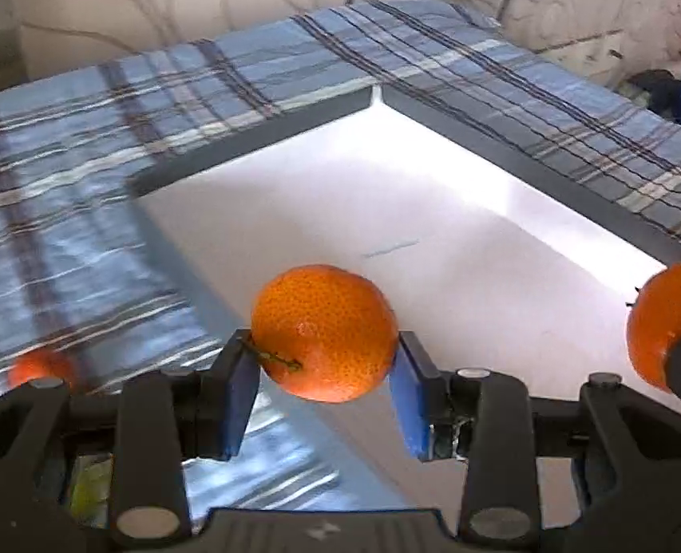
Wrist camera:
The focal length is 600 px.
depth to point column 677, row 73 (m) = 1.26
closest to lens, point column 311, row 396 or point column 393, row 489 = point column 311, row 396
point column 168, row 386 camera distance (m) = 0.10
point column 677, row 73 / point column 168, row 386 distance (m) = 1.54
point column 61, row 231 distance from lens (m) = 0.33
depth diff point column 133, row 85 - point column 79, row 333 (m) = 0.17
